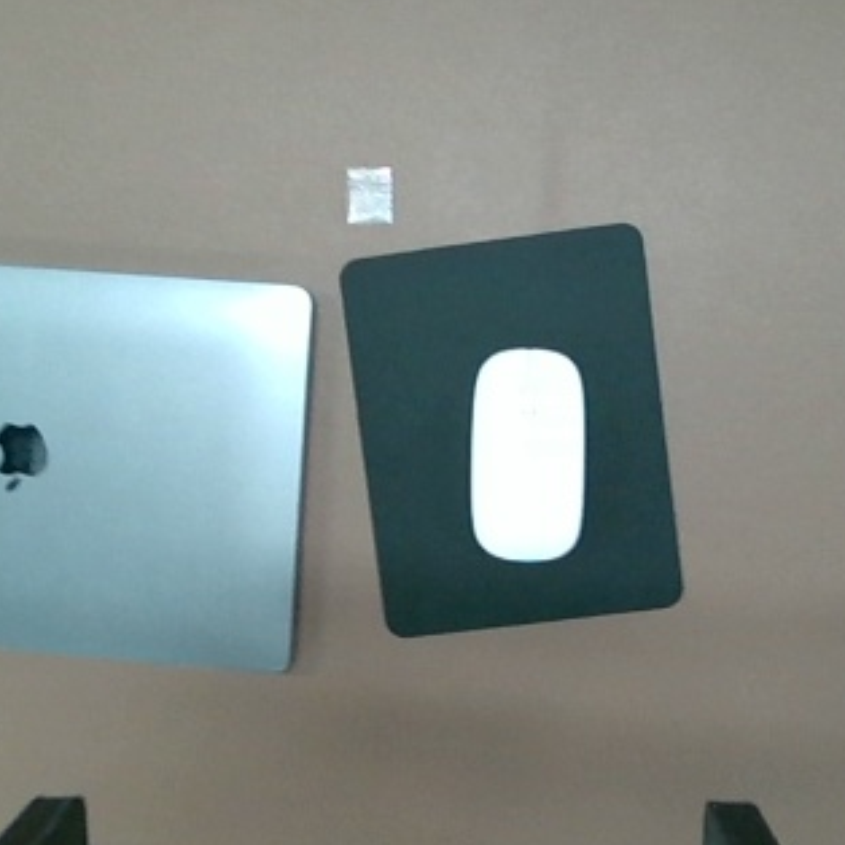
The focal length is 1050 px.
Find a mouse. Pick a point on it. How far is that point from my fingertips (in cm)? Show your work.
Where the fingertips would meet: at (397, 825), depth ≈ 16.4 cm
Mouse: at (528, 394), depth ≈ 55.5 cm
Ahead = object depth - fingertip depth = 55.5 - 16.4 = 39.1 cm
Right of the fingertips ≈ 4.5 cm
Down from the fingertips ≈ -8.2 cm
Distance = sqrt(ahead^2 + right^2 + down^2) = sqrt(39.1^2 + 4.5^2 + (-8.2)^2) = 40.2 cm
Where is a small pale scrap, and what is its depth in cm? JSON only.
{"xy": [367, 184], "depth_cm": 55.9}
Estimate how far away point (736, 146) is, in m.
0.548
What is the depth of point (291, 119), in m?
0.558
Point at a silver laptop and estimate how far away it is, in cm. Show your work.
Location: (20, 458)
Opposite edges: (15, 646), (41, 271)
Size in the image = sqrt((41 - 15)^2 + (646 - 271)^2) = 376 px
True size ≈ 20.8 cm
Depth = focal length * true size / size in the image = 1050 * 20.8 / 376 = 58.1 cm
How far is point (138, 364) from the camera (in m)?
0.560
